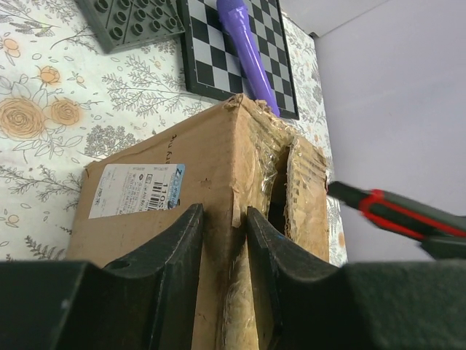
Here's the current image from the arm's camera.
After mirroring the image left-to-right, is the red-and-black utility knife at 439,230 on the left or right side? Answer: left
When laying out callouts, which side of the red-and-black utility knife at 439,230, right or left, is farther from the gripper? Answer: right
